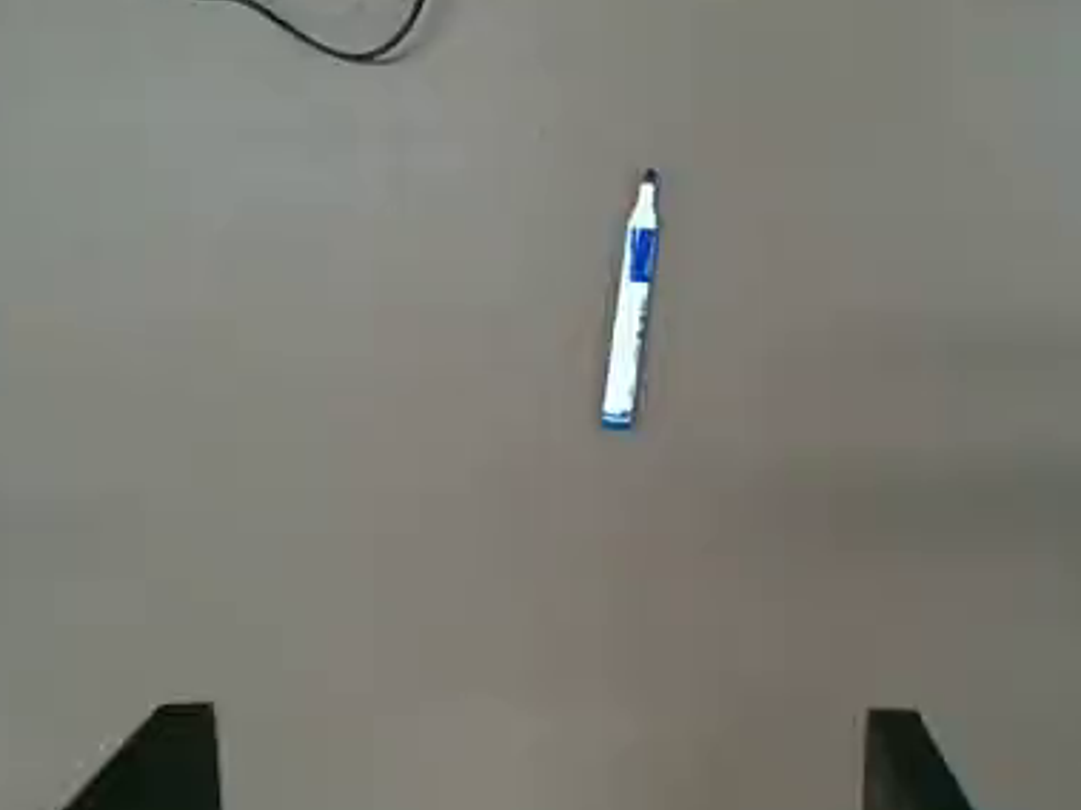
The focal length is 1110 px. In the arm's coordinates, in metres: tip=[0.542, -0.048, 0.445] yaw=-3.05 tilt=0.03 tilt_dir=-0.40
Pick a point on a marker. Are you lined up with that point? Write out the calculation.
Marker: at (643, 223)
Where the gripper would land: (626, 369)
Error right in the image ≈ 0.009 m
Error up in the image ≈ 0.076 m
Image right, in the arm's axes = (cos(yaw), sin(yaw)) = (cos(-3.05), sin(-3.05)) = (-0.996, -0.091)
Image up, in the arm's axes = (-sin(yaw), cos(yaw)) = (0.091, -0.996)
Move = error right × image right + error up × image up = 0.009 × (-0.996, -0.091) + 0.076 × (0.091, -0.996) = (-0.002, -0.077) m
Target = tip + move = (0.542, -0.048) + (-0.002, -0.077) = (0.540, -0.125) m
Distance to move = √((-0.002)² + (-0.077)²) = 0.077 m
Lined up (within 0.02 m)? 0.077 ≥ 0.02, so no
